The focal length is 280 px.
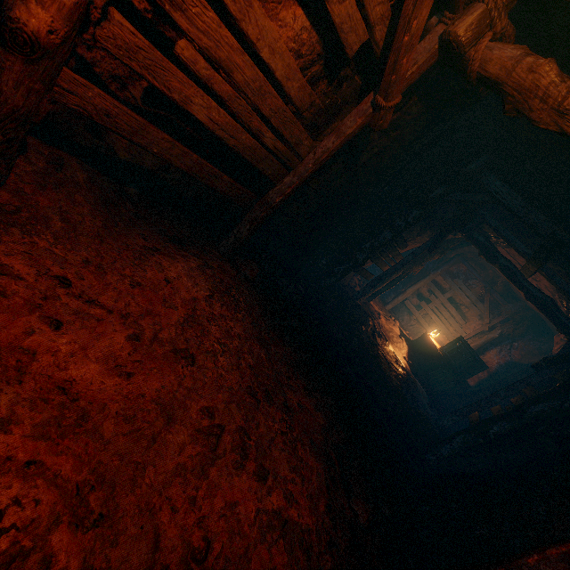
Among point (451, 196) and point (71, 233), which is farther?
point (451, 196)

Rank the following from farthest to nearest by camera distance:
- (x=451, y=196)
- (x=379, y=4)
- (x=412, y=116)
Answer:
1. (x=451, y=196)
2. (x=412, y=116)
3. (x=379, y=4)

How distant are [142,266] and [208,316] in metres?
0.85

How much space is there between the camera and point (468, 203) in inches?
272

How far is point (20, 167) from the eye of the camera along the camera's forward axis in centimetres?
243

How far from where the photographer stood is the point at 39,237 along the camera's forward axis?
2.27m

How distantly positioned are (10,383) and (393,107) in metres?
4.11

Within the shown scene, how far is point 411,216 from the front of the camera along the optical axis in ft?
20.5

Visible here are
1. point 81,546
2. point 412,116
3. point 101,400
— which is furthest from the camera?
point 412,116

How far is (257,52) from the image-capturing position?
255 centimetres

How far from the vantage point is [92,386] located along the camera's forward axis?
6.41 ft

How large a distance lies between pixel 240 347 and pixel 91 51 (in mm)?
3127

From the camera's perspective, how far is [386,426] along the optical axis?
16.2ft

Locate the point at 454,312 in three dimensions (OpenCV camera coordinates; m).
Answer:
(7.68, 1.23, 12.90)

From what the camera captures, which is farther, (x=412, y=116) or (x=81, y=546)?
(x=412, y=116)

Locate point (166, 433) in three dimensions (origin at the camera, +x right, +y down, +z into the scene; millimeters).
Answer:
(-878, 1094, 2104)

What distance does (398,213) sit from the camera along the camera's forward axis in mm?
7078

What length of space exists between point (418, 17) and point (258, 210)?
2.49 meters

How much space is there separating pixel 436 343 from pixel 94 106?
40.9ft

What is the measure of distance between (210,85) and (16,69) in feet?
4.57

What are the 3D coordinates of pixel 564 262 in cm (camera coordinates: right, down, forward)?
(615, -50, 628)

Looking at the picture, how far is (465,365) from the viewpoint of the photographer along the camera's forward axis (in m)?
9.70
